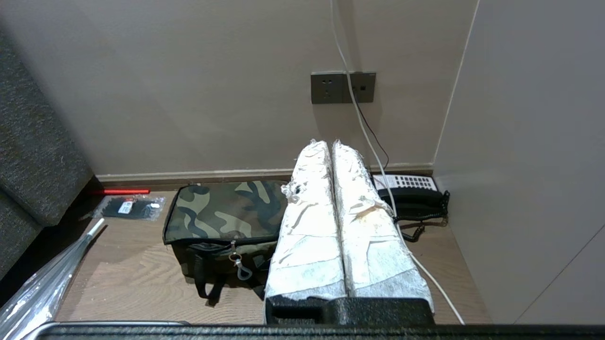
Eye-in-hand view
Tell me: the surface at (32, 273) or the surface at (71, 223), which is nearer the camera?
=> surface at (32, 273)
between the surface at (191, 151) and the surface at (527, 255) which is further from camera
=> surface at (191, 151)
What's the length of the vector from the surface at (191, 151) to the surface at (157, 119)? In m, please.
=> 0.141
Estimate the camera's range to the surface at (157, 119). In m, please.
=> 0.916
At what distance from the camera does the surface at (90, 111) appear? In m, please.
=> 0.894
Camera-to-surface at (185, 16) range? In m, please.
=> 0.725
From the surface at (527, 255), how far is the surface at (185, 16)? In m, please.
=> 0.899
